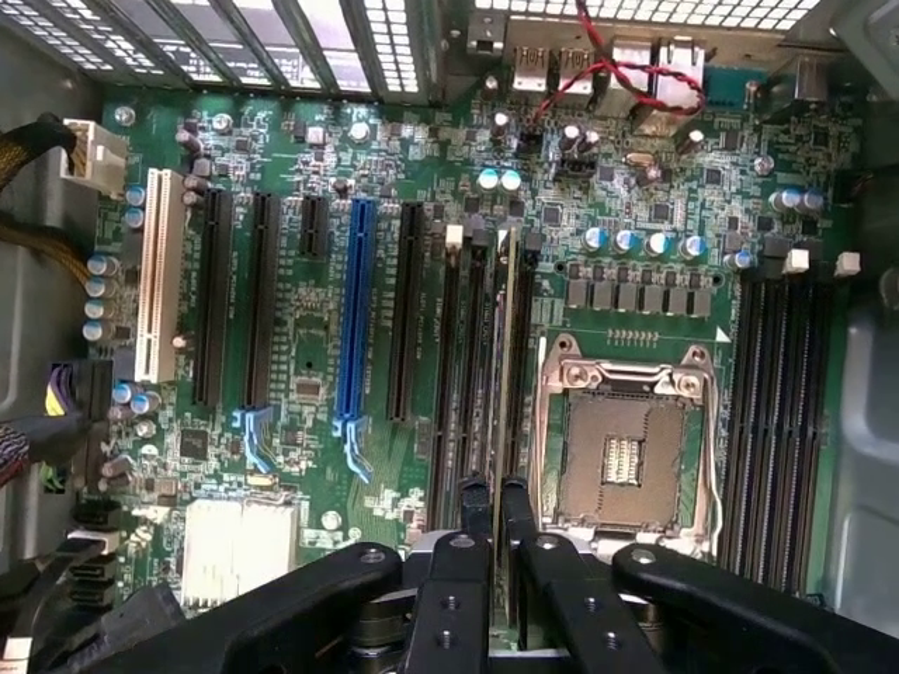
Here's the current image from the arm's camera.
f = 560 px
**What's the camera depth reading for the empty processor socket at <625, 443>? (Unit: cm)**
23.2 cm

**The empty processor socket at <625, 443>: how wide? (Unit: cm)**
4.7 cm

